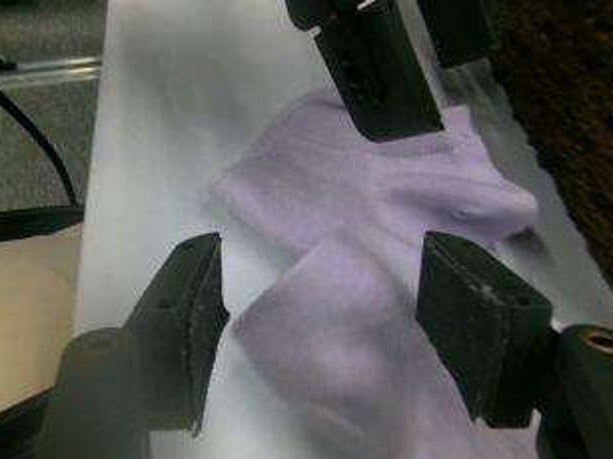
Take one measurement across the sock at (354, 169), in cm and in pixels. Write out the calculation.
Physical size ≈ 10.1 cm
Endpoints: (211, 180), (488, 160)
Size in the image = √((488 - 211)² + (180 - 160)²) = 278 px
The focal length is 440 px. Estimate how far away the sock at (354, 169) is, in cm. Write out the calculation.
Depth = focal length · physical size / size in the image = 440 · 10.1 / 278 = 16.0 cm
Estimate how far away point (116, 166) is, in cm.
17.8
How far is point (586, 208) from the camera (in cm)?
15.6
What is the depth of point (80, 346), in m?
0.063
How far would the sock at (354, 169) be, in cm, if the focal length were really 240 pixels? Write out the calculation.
Depth = focal length · physical size / size in the image = 240 · 10.1 / 278 = 8.7 cm
